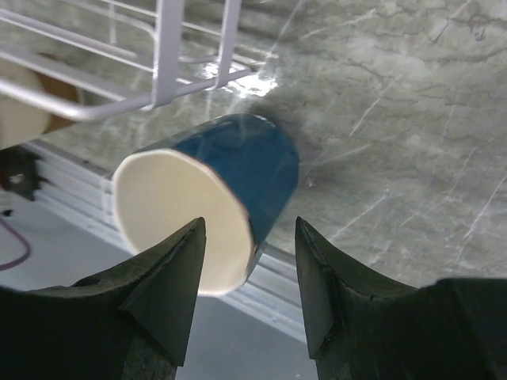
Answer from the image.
<question>Check which is nearer my gripper tips — the rack located at <162, 25> or the dark blue mug located at <227, 172>.</question>
<answer>The dark blue mug — that one's closer.</answer>
